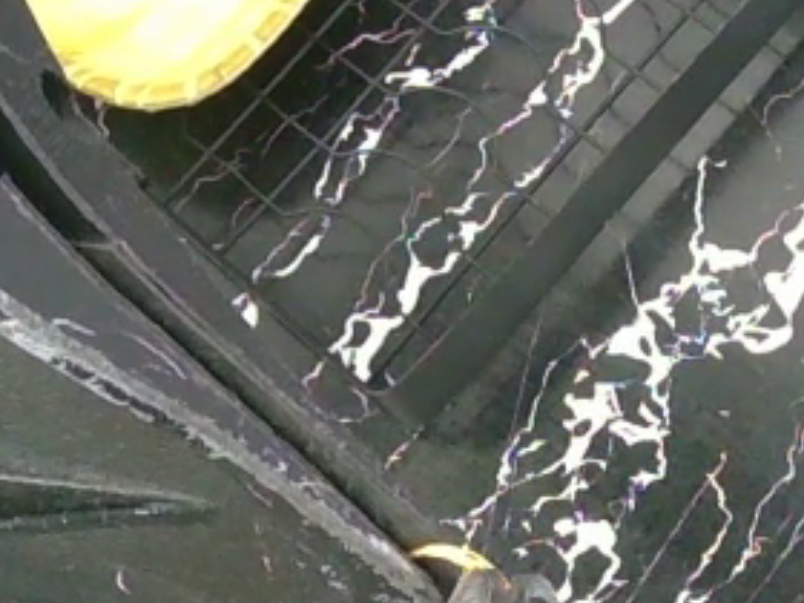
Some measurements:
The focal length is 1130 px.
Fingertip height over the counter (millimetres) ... 302
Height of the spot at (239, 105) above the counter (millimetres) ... 0
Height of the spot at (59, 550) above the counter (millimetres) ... 326
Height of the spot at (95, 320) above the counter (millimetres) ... 345
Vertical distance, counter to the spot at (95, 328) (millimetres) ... 346
